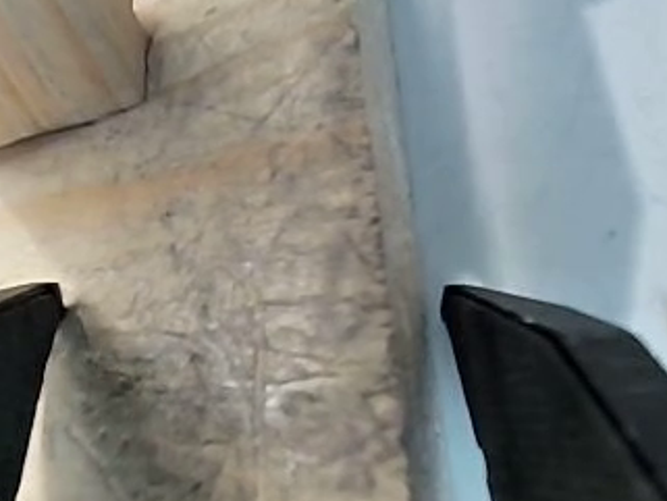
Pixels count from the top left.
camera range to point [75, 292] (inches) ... 3.9
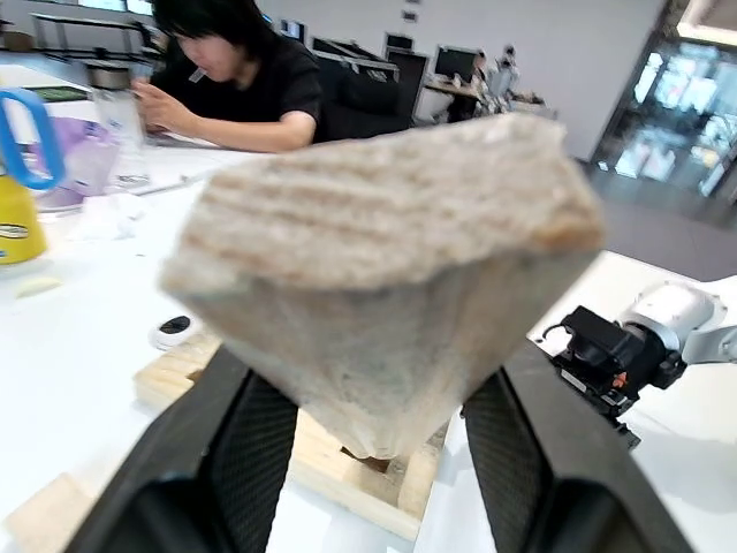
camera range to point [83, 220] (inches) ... 20.0
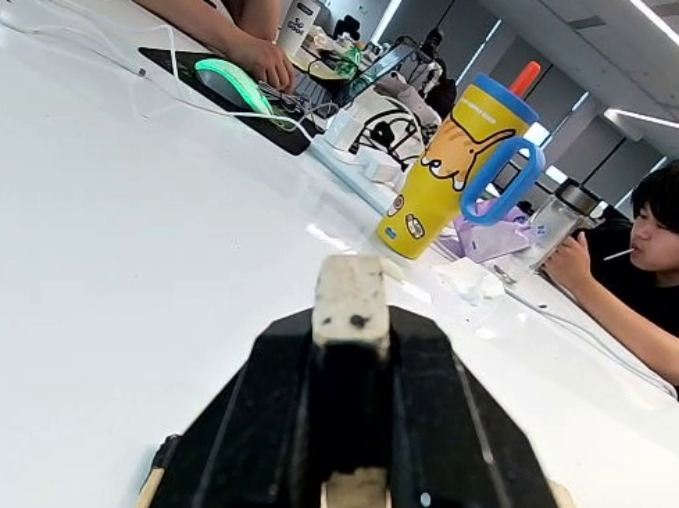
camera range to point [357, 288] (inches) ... 3.0
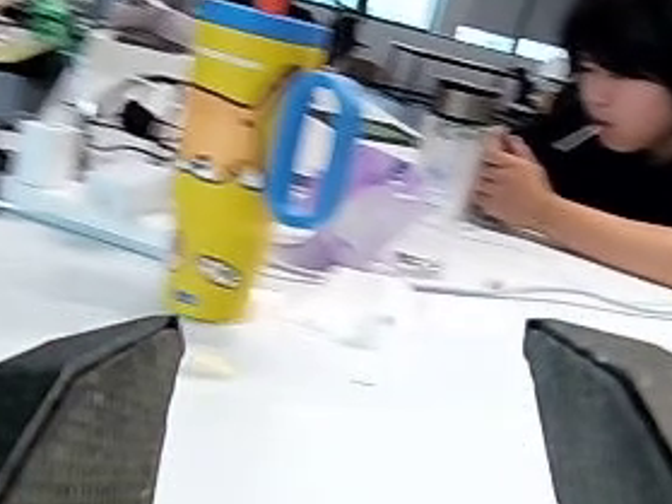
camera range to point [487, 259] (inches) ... 32.7
